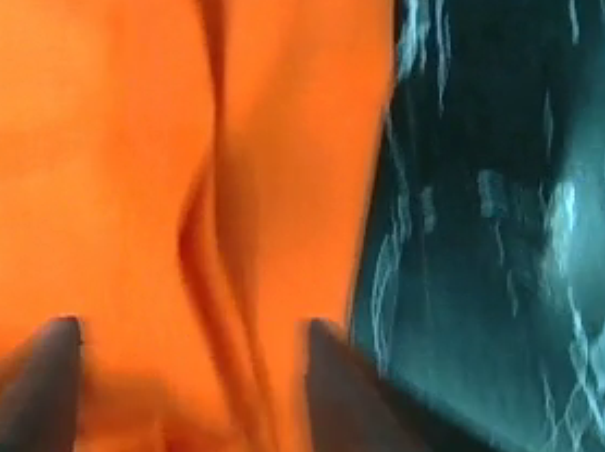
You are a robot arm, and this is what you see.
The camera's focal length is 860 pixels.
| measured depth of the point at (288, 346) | 18.2 cm |
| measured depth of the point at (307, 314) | 18.1 cm |
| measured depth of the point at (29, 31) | 17.2 cm |
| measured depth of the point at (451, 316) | 18.7 cm |
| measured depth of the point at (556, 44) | 17.1 cm |
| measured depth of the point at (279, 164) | 17.3 cm |
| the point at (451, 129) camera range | 17.8 cm |
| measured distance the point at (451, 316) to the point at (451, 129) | 4.0 cm |
